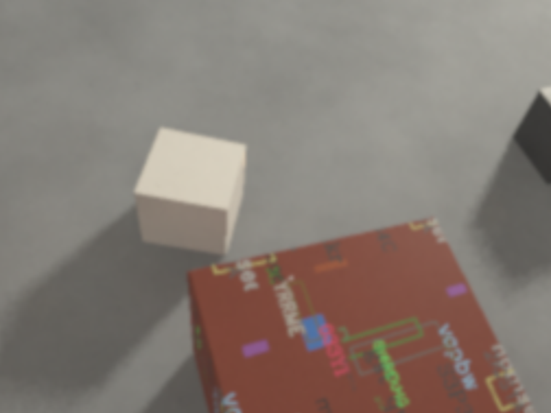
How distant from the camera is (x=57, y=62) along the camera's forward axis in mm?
320

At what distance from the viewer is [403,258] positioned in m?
0.193

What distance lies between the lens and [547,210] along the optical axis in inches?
11.46

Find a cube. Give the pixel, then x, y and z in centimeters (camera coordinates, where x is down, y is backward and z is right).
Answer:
(191, 191), at (-0.6, -23.9, -2.9)

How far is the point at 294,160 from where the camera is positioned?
0.297 m

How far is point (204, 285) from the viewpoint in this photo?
0.601ft

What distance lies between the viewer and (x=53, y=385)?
0.745ft

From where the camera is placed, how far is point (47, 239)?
26.1cm

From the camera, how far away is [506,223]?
0.284 meters
